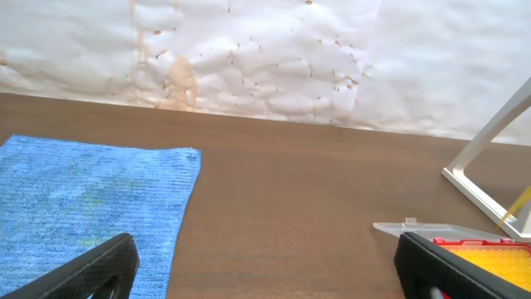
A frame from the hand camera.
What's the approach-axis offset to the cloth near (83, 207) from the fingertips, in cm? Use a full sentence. Only counting the approach direction, the cloth near (83, 207) is forward of the fingertip plane by 16.9 cm.
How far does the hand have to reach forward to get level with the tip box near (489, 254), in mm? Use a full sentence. Looking down the gripper's axis, the fingertips are behind the tip box near (489, 254) by 135 mm.
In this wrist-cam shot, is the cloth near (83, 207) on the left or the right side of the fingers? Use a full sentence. Horizontally, the cloth near (83, 207) is offset from the gripper to the left.
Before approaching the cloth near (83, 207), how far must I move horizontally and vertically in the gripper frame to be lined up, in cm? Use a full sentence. In the gripper's own frame, pointing the fingers straight at the cloth near (83, 207) calls for a shift of 22.2 cm left and 12.8 cm down.
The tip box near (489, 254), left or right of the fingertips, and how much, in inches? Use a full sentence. The lateral shift required before the jaws line up with the tip box near (489, 254) is 8.7 in right.
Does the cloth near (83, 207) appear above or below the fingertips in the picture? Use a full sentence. In the picture, the cloth near (83, 207) is above the fingertips.
